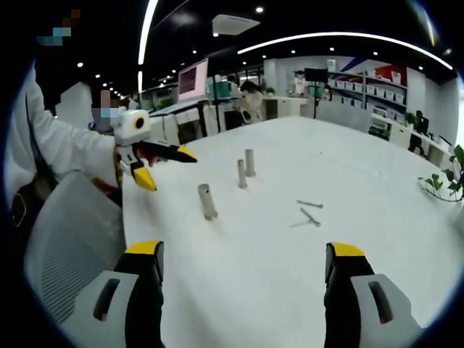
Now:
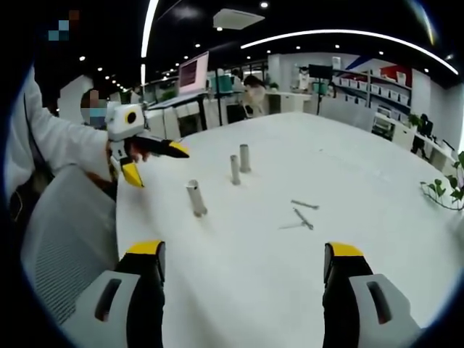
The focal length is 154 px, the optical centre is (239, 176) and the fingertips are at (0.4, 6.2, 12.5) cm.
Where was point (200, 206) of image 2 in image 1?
[211, 209]
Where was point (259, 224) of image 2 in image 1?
[268, 224]
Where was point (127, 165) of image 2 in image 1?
[138, 169]
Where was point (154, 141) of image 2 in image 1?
[162, 146]
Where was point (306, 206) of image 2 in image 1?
[311, 206]
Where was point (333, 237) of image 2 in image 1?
[337, 236]
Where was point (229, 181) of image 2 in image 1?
[236, 185]
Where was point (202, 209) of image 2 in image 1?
[213, 213]
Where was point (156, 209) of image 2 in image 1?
[165, 213]
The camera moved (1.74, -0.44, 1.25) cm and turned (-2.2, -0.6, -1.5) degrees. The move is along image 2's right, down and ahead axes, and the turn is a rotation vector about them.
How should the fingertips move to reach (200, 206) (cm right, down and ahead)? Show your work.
Match in image 1: (211, 209)
Lens distortion: small
With the camera's turn undone = (211, 209) rotated by (2.2, 0.6, 1.5) degrees = (212, 202)
Shift in x = 212 - 200 = 12 px
Pixels from centre = 212 - 239 = -27 px
Depth = (focal length × move right - pixels from centre × move ahead) / shift = (154 × 1.74 - (-27) × 1.25) / 12 = (267.96 - (-33.75)) / 12 = 301.71 / 12 = 25.1 cm
Right of the camera = (x - centre x) × depth / focal length = (200 - 239) × 25.1 / 154 = -6.4 cm
Down from the camera = (y - centre y) × depth / focal length = (206 - 176) × 25.1 / 154 = 4.9 cm
Offset = (right, down, depth) - fingertips = (-6.4, 4.9, 25.1) - (0.4, 6.2, 12.5) = (-6.8, -1.3, 12.6) cm
Between the fingers? no
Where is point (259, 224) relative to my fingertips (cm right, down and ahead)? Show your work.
Match in image 1: (268, 224)
Lens distortion: small
With the camera's turn undone = (268, 224) rotated by (2.2, 0.6, 1.5) degrees = (268, 218)
Shift in x = 268 - 259 = 9 px, too small to triangulate
Depth by eye ≈ 23.1 cm
Right of the camera ≈ 3.1 cm
Down from the camera ≈ 7.5 cm
Offset = (right, down, depth) - fingertips = (3.1, 7.5, 23.1) - (0.4, 6.2, 12.5) = (2.7, 1.3, 10.6) cm
Between the fingers? no
